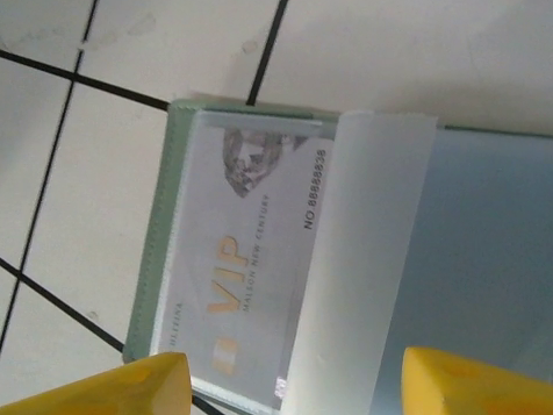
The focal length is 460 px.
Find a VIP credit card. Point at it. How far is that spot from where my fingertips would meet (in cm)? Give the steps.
Where the fingertips would meet: at (293, 375), depth ~ 9.3 cm
VIP credit card: at (256, 169), depth ~ 15.3 cm
Forward = object depth - fingertip depth = 15.3 - 9.3 = 6.0 cm
Right of the fingertips ~ -1.1 cm
Down from the fingertips ~ -4.7 cm
Total distance = sqrt(forward**2 + right**2 + down**2) = sqrt(6.0**2 + (-1.1)**2 + (-4.7)**2) = 7.7 cm
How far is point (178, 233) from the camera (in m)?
0.166
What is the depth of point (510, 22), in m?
0.128
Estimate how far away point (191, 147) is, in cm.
16.6
